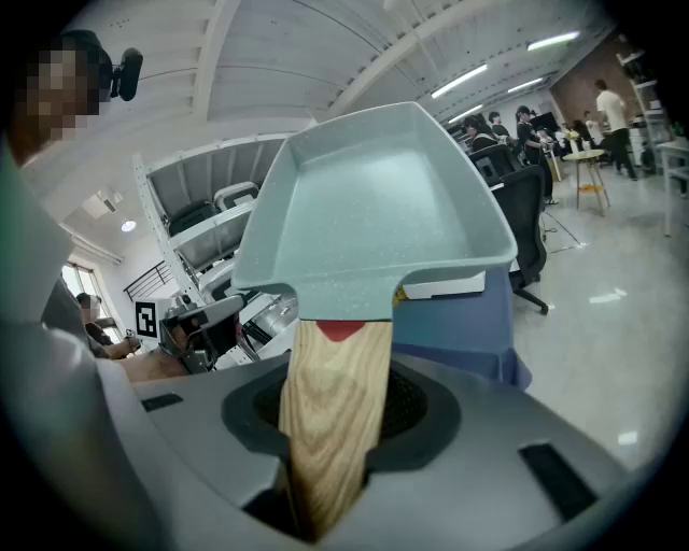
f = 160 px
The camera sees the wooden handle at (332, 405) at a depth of 2.4 in.
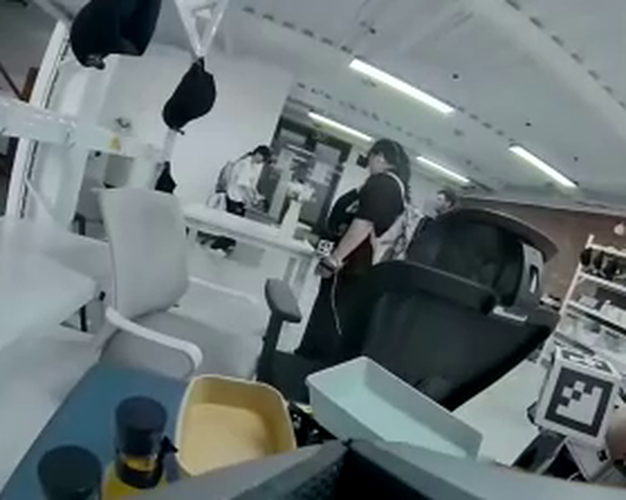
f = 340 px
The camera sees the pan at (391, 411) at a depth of 16.7 in.
